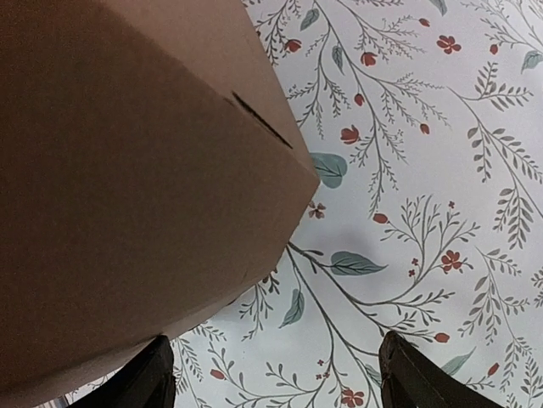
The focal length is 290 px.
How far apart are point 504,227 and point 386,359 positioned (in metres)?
0.119

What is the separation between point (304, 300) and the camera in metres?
0.167

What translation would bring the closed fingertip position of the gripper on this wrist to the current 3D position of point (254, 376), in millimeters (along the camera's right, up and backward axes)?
(-13, -65, -78)

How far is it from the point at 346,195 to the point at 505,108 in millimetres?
125

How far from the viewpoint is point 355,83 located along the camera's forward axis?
16.8 centimetres

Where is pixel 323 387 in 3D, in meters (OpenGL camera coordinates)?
(0.033, -0.118, -0.159)

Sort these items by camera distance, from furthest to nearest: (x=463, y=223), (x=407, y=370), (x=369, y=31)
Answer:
1. (x=369, y=31)
2. (x=463, y=223)
3. (x=407, y=370)

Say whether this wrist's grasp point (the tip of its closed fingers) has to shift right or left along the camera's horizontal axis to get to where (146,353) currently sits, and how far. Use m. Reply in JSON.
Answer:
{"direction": "left", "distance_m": 0.041}

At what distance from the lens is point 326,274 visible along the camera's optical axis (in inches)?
6.50

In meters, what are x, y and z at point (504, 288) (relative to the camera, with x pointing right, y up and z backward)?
(0.142, -0.053, -0.133)

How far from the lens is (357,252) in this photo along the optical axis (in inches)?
6.34

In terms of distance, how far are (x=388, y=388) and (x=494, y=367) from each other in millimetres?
121

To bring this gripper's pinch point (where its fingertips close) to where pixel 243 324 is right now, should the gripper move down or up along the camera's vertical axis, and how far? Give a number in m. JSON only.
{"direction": "down", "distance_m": 0.026}

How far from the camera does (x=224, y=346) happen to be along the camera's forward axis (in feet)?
0.587

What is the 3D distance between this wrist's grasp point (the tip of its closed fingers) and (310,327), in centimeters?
7.8

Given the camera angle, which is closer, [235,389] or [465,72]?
[465,72]

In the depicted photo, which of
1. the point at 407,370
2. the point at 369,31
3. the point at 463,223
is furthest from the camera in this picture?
the point at 369,31

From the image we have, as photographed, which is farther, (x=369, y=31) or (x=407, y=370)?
(x=369, y=31)

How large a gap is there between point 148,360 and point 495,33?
0.886ft

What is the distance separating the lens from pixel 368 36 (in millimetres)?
168

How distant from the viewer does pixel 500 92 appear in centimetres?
14.1

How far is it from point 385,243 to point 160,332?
126mm

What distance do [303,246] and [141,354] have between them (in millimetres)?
113

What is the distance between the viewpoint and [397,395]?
0.076m

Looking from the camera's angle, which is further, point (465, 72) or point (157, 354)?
point (465, 72)

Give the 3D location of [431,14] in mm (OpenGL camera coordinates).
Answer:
(114, 135, -156)

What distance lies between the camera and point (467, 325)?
138mm
